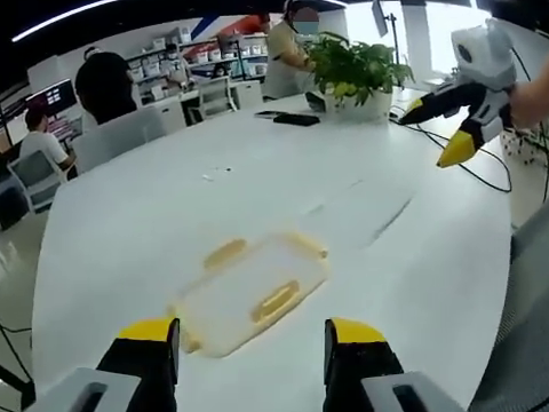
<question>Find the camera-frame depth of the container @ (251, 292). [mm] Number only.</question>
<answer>267</answer>
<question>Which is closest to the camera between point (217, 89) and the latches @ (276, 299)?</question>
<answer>latches @ (276, 299)</answer>
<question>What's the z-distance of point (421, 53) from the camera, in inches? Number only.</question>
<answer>155.5</answer>
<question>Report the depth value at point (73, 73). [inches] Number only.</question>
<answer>120.2</answer>
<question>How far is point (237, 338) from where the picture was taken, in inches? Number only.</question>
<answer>8.6</answer>
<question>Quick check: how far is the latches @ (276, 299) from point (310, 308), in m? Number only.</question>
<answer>0.046</answer>
